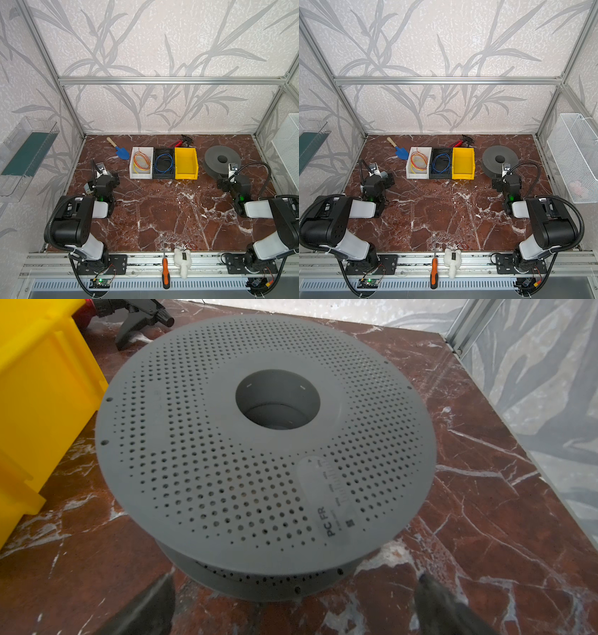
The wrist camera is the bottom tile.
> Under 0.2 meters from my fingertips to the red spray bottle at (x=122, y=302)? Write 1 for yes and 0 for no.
0
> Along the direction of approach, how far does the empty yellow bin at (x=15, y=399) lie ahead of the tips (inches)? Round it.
Approximately 3 inches.
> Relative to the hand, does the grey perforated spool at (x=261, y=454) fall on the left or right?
The answer is left.
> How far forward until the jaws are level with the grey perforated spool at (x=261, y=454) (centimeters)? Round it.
Approximately 5 centimeters.
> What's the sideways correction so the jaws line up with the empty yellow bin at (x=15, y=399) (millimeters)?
Best guess: 157 millimeters left.
